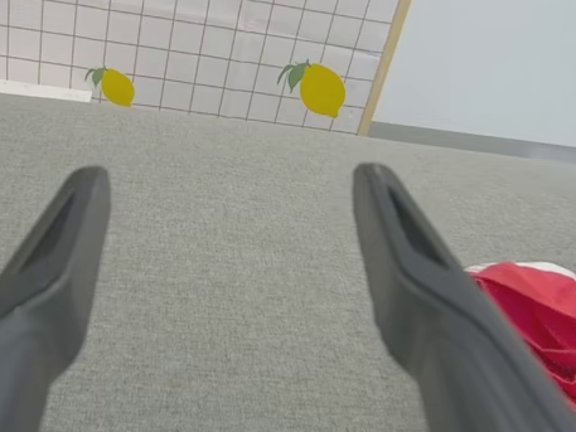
checking depth order, point (387, 200) or point (437, 97) nearer the camera?

Point (387, 200).

Length of the straight line joining point (387, 200) and point (194, 64)? Give it in mm.

Roughly 886 mm.

Between point (368, 3) and point (502, 14), how far is it? Give it in mm.

Roughly 367 mm.

How far does point (194, 64) lie from the point of view of this shot? Give it in mm.

Roughly 935 mm.

Depth reading at point (495, 47)? Give it in mm.

Roughly 1204 mm.

point (368, 3) vs point (536, 402), which is further away

Point (368, 3).

How far off is point (502, 14) from whoever took this picture? Give it in mm.

Roughly 1165 mm.

